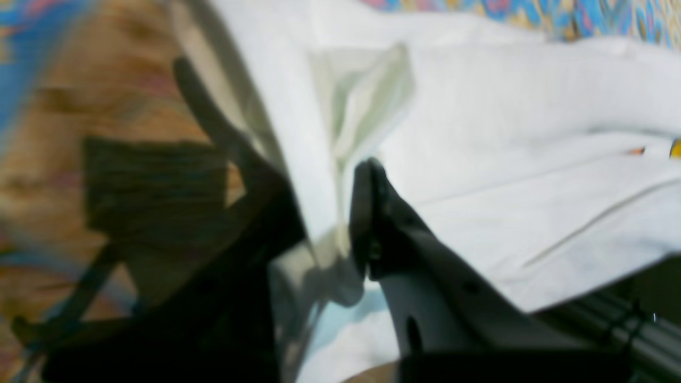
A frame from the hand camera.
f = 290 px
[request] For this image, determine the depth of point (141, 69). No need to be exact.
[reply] about 4 inches
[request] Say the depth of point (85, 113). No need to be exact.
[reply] about 4 inches
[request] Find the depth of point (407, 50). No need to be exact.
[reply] about 5 inches
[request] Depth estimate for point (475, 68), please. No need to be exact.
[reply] about 5 inches
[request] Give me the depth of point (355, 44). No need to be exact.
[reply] about 4 inches
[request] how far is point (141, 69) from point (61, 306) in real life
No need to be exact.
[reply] about 4 inches
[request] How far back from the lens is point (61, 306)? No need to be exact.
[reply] about 4 inches
